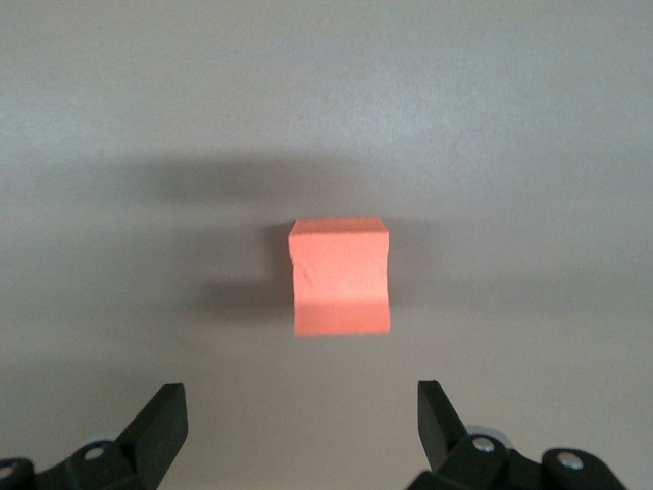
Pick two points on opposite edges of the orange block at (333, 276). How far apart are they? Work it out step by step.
True size ≈ 5.7 cm
Opposite edges: (292, 277), (386, 275)
Size in pixels = √((386 - 292)² + (277 - 275)²) = 94 px
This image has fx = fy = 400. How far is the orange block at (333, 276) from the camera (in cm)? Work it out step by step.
Depth = focal length × true size / size in pixels = 400 × 5.7 / 94 = 24.3 cm
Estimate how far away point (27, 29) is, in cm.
25.8
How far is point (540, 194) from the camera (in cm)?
28.2
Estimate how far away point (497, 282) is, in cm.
29.7
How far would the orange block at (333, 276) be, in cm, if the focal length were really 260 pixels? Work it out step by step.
Depth = focal length × true size / size in pixels = 260 × 5.7 / 94 = 15.8 cm
